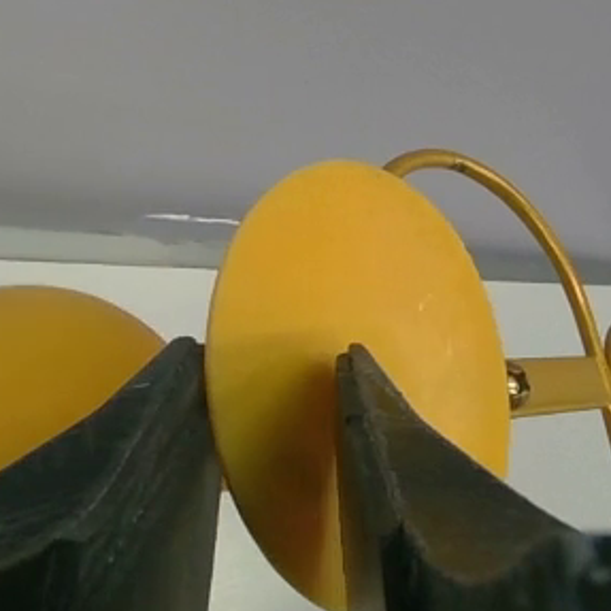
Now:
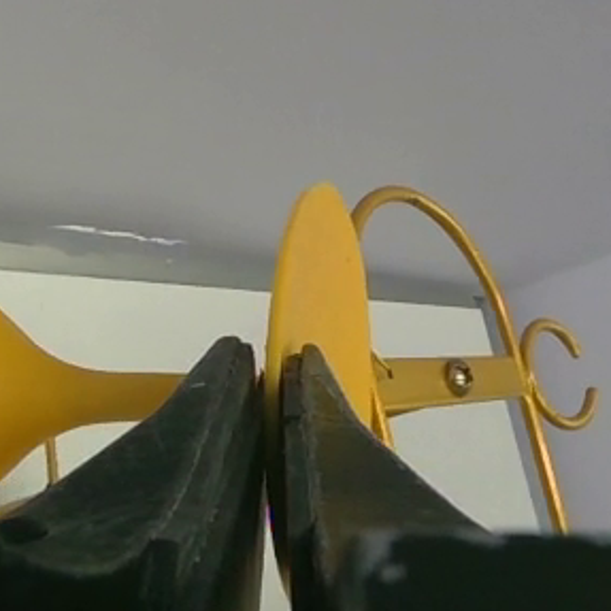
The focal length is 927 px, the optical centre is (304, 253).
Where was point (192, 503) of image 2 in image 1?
on the gripper
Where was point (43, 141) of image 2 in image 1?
[108, 130]
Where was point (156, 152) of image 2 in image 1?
[229, 136]
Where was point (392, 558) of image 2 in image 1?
on the gripper
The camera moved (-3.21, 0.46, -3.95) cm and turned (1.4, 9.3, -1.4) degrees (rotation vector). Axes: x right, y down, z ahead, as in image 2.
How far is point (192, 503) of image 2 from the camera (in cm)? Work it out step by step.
Same point in image 1: it moves with the camera, so can't triangulate
Estimated depth ≈ 8.4 cm
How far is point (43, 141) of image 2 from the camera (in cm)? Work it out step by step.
Same point in image 1: (108, 130)
Lens distortion: small
Corrected for the turn = (108, 130) rotated by (-1.4, -9.3, 1.4) degrees = (-52, 141)
Disparity in x = -52 - 43 = -95 px
Pixels from centre = -52 - 304 = -356 px
Depth = (focal length * move right - pixels from centre * move ahead) / disparity = (927 * (-3.21) - (-356) * (-3.95)) / (-95) = (-2975.67 - 1406.2) / (-95) = -4381.87 / (-95) = 46.1 cm
